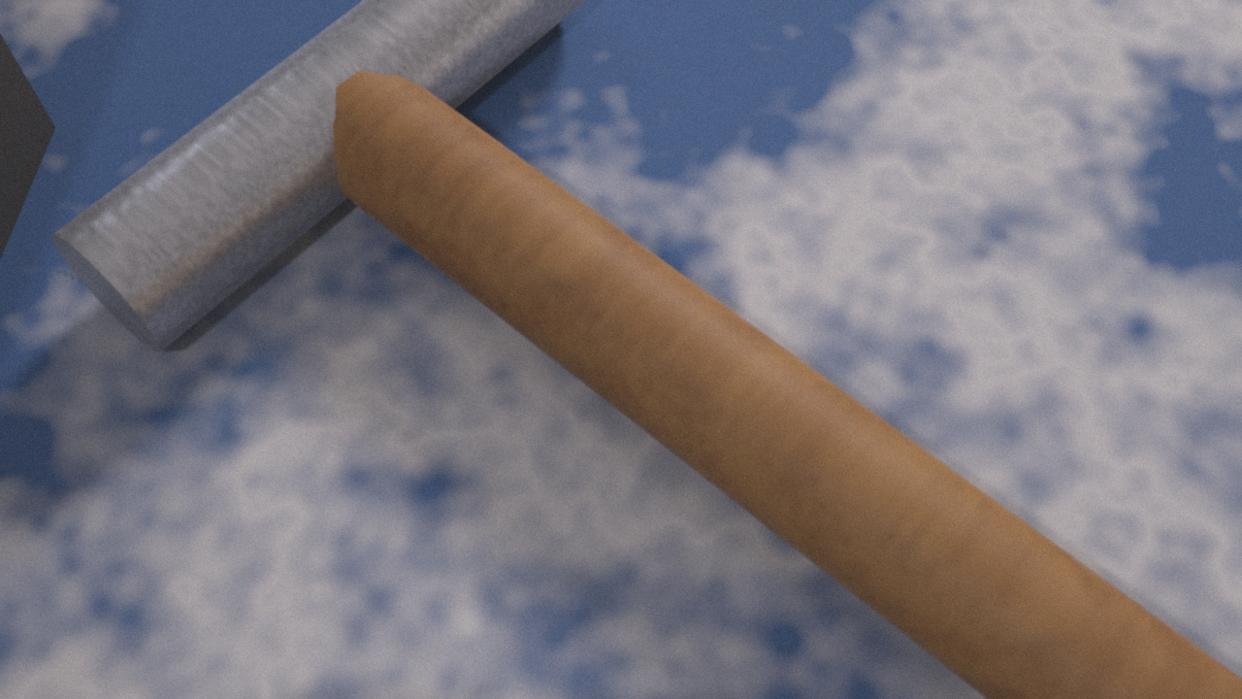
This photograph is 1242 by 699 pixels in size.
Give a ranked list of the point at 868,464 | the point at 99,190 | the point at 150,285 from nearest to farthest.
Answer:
the point at 868,464 < the point at 150,285 < the point at 99,190

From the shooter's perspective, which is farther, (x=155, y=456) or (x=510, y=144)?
(x=510, y=144)

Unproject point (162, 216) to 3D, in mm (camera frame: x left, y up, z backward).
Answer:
(77, 22, -219)

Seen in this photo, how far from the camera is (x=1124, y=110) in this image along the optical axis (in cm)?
26.3

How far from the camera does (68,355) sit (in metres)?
0.235

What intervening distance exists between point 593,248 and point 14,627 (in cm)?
11.2

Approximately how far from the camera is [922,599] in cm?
19.1

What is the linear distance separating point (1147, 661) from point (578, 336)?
98 mm

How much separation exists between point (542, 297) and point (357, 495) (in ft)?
0.153

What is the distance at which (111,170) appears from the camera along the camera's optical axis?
10.07 inches

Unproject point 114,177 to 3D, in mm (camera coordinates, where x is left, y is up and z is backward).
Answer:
(99, 34, -255)

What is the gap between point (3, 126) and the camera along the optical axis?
24.2 cm

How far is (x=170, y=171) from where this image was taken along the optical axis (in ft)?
0.730

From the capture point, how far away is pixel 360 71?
9.25 inches

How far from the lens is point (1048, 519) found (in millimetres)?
219

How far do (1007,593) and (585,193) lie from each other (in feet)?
0.368

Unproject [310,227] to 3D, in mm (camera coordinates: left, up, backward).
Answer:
(57, 22, -240)

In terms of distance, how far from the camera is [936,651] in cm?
19.4

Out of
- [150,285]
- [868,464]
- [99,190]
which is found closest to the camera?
[868,464]

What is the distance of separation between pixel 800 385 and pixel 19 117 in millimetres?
157

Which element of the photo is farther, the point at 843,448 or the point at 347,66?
the point at 347,66

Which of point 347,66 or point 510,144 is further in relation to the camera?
point 510,144

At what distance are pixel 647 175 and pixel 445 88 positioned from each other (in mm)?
42
